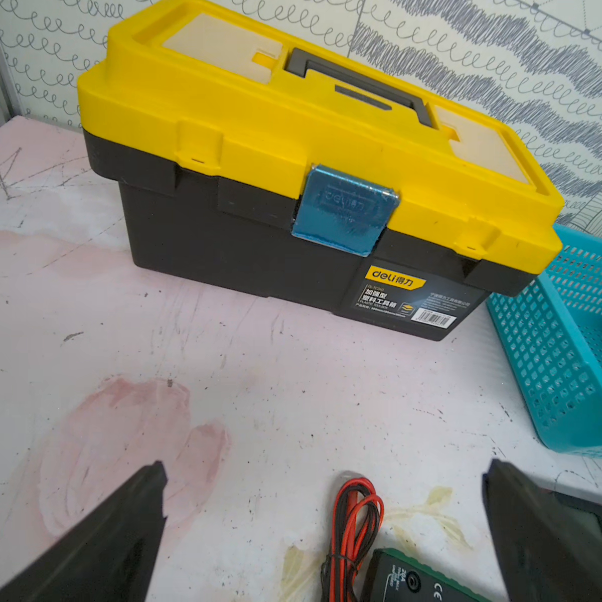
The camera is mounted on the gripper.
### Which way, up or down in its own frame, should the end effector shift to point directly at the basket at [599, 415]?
Down

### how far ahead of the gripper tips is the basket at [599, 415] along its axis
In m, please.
0.141 m

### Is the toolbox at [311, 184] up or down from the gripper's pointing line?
Up

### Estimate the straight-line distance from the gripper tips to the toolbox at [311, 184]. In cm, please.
17.8 cm

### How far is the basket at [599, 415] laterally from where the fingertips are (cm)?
Right: 22.2 cm

